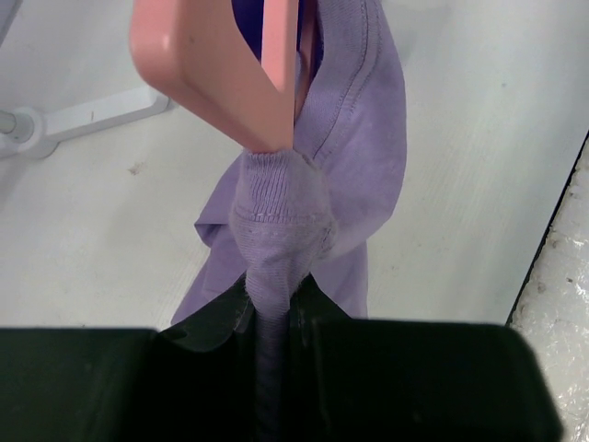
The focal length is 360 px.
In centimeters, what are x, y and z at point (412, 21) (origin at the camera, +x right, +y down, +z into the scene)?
(13.7, -22.9, 39.8)

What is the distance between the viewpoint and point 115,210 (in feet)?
1.398

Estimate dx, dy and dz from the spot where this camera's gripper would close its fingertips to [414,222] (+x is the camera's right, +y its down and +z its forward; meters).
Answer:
(0.135, -0.021, 0.227)

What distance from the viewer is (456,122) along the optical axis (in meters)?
0.380

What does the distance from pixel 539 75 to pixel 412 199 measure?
0.185 metres

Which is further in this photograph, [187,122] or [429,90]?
[187,122]

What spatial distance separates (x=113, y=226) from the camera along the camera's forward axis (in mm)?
424

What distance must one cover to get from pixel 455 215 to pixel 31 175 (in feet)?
1.656

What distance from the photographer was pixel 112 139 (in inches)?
17.16

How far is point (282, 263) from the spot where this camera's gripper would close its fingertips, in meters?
0.053

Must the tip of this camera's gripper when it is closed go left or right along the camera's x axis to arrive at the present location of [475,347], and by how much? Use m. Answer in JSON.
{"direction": "right", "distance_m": 0.022}

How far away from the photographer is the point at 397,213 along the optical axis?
38.0cm

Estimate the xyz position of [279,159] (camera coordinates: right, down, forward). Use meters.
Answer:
(-0.003, -0.018, 0.094)

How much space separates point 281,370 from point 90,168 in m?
0.434

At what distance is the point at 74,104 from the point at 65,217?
0.472 ft

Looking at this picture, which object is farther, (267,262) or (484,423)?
(267,262)

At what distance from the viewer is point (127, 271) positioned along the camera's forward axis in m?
0.416

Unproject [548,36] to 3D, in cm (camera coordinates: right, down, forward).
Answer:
(27.2, -20.1, 37.6)

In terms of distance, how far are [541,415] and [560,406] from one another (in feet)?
1.377

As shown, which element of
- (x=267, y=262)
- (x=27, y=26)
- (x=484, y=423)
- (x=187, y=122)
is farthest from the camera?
(x=27, y=26)

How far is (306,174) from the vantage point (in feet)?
0.343

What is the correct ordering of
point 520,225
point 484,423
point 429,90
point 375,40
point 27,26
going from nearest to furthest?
point 484,423, point 375,40, point 520,225, point 429,90, point 27,26

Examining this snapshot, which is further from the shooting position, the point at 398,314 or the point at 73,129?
the point at 73,129

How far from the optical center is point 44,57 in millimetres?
462

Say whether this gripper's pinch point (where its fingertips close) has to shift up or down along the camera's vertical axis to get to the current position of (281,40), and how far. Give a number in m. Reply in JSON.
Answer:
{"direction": "up", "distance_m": 0.067}

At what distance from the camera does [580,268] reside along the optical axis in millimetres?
348

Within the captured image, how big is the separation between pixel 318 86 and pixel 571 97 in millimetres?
358
